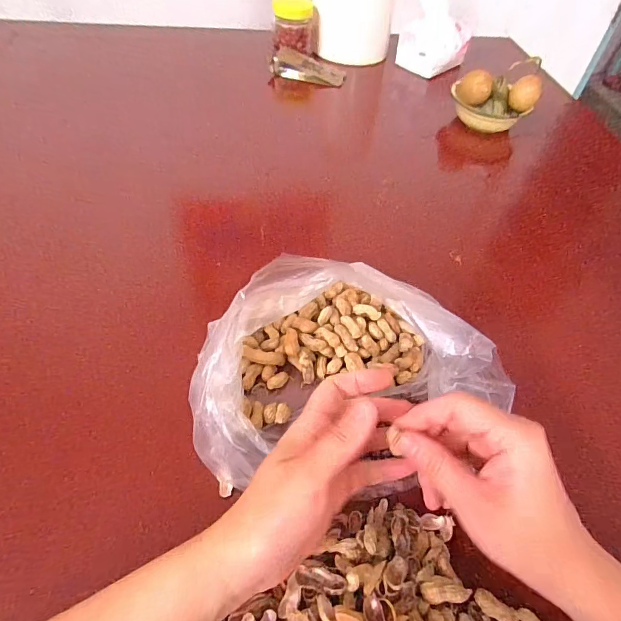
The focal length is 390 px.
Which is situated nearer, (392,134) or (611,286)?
(611,286)

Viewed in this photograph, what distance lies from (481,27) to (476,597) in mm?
1635

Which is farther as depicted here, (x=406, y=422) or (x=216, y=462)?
(x=216, y=462)

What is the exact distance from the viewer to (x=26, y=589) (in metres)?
0.555

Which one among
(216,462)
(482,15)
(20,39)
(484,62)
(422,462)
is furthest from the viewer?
(482,15)

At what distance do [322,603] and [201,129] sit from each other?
0.935 m

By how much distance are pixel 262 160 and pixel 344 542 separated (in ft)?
2.876

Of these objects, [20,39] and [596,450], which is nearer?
[596,450]

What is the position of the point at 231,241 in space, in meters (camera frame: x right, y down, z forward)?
(-0.183, -0.158, 0.947)

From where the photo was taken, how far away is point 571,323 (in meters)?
0.727

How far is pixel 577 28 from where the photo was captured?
1.319m

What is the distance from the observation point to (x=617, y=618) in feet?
0.612

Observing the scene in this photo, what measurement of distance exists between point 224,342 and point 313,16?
0.737m

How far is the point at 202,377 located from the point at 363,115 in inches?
31.79

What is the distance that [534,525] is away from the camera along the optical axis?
0.197m

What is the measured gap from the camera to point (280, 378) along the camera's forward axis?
13.58 inches

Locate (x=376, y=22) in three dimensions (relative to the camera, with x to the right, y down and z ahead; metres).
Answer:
(0.128, -0.545, 0.773)

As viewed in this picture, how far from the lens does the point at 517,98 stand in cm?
62.8

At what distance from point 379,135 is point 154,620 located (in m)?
0.972

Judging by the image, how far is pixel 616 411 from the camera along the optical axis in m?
0.626

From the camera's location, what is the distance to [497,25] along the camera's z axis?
1314 millimetres

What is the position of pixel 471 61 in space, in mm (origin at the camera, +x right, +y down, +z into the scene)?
(371, -568, 913)

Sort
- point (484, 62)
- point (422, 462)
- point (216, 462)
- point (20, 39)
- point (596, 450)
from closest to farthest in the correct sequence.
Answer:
point (422, 462) → point (216, 462) → point (596, 450) → point (20, 39) → point (484, 62)
